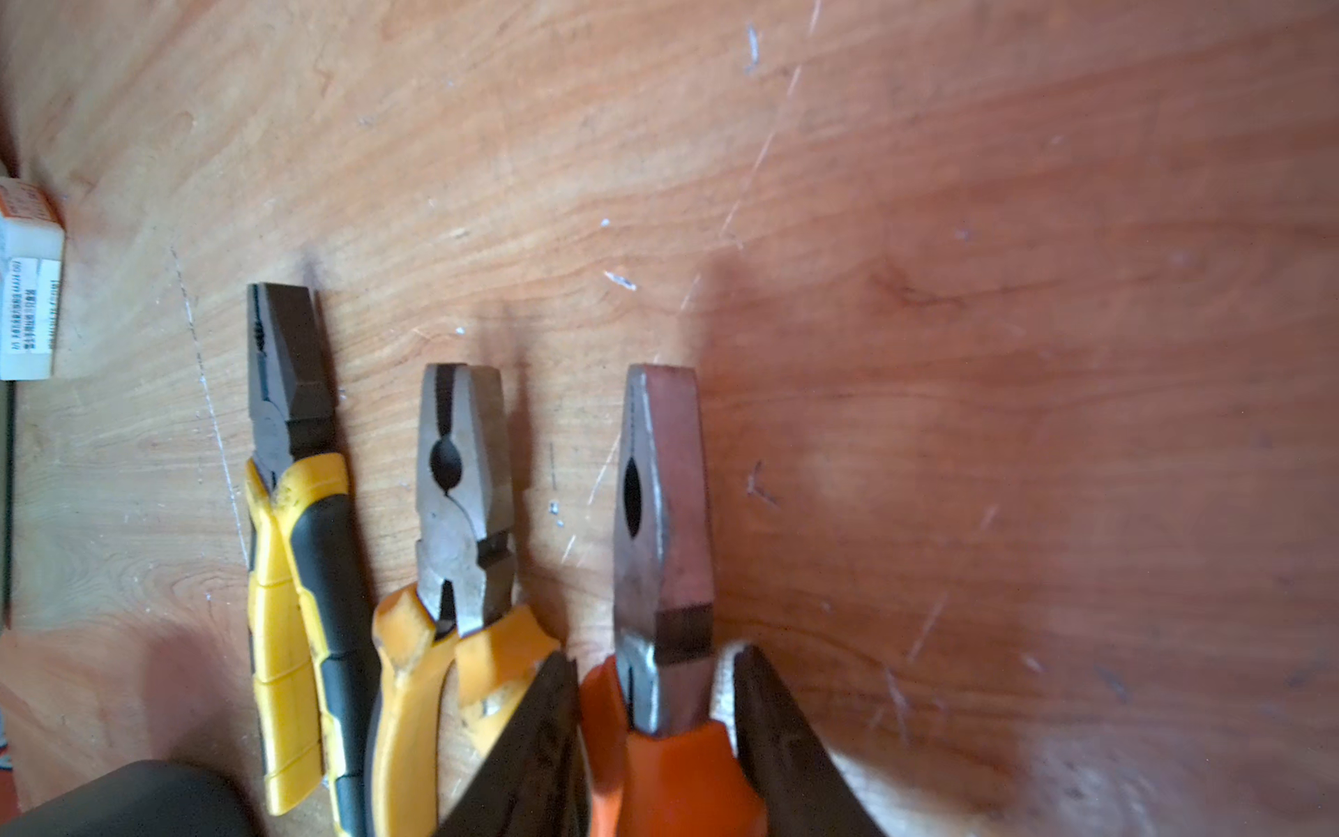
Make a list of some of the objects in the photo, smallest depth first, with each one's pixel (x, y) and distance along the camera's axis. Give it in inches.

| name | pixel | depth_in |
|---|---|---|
| yellow and black pliers | [459, 609] | 4.4 |
| black plastic object | [323, 541] | 5.7 |
| yellow and black pliers | [345, 621] | 5.7 |

